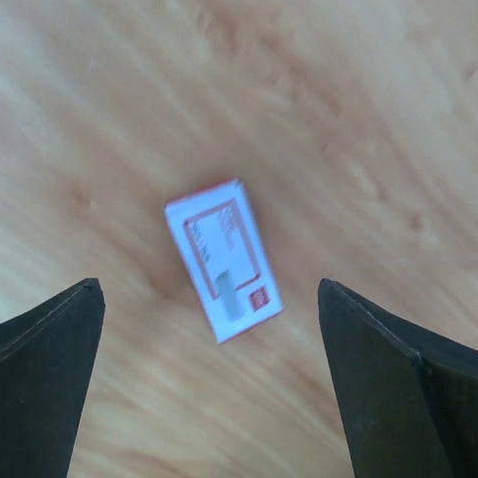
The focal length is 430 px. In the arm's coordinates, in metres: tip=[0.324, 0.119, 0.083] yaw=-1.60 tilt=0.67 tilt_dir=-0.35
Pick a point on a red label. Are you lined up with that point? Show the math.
Red label: at (224, 259)
Where the gripper would land, going straight down: (168, 240)
Gap right in the image ≈ 0.025 m
Gap up in the image ≈ -0.007 m
Image right, in the arm's axes = (cos(yaw), sin(yaw)) = (cos(-1.60), sin(-1.60)) = (-0.029, -1.000)
Image up, in the arm's axes = (-sin(yaw), cos(yaw)) = (1.000, -0.029)
Move = gap right × image right + gap up × image up = 0.025 × (-0.029, -1.000) + (-0.007) × (1.000, -0.029) = (-0.008, -0.025) m
New position = tip + move = (0.324, 0.119) + (-0.008, -0.025) = (0.316, 0.094) m
Distance to move = √((-0.008)² + (-0.025)²) = 0.026 m
Lined up (within 0.02 m)? 0.026 ≥ 0.02, so no
